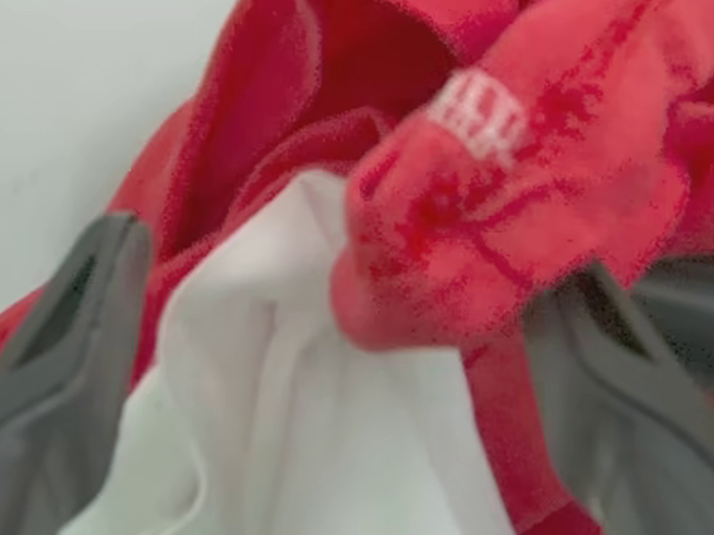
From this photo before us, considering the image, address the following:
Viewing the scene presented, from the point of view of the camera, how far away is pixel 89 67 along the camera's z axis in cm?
63.6

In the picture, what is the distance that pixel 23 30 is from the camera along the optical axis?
57.7 centimetres

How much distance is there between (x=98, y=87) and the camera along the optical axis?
651 mm

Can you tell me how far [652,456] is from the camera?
3.04 inches

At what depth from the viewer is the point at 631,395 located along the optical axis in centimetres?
8.1
